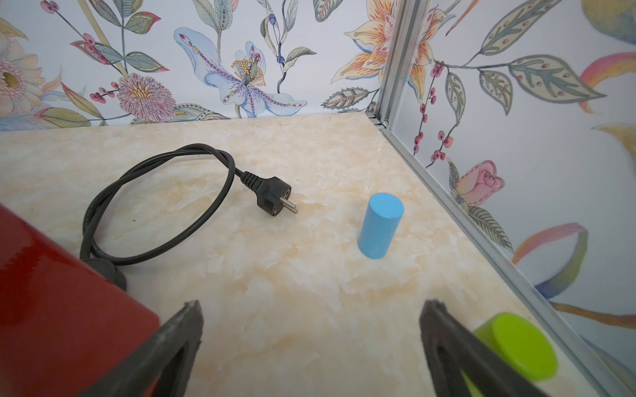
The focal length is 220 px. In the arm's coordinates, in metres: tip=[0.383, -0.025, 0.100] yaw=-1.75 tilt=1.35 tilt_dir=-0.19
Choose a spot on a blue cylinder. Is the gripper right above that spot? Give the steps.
Blue cylinder: pixel (385, 208)
Where the gripper would land: (307, 378)
Offset right in the image ≈ 0.063 m
Offset up in the image ≈ 0.097 m
Image right, in the arm's axes = (cos(yaw), sin(yaw)) = (cos(-1.75), sin(-1.75)) = (-0.178, -0.984)
Image up, in the arm's axes = (-sin(yaw), cos(yaw)) = (0.984, -0.178)
Move = offset right · image right + offset up · image up = 0.063 · (-0.178, -0.984) + 0.097 · (0.984, -0.178) = (0.084, -0.079) m
Target = tip + move = (0.383, -0.025) + (0.084, -0.079) = (0.467, -0.104) m
Distance to move = √(0.084² + (-0.079)²) = 0.115 m
Lined up (within 0.02 m)? 0.115 ≥ 0.02, so no
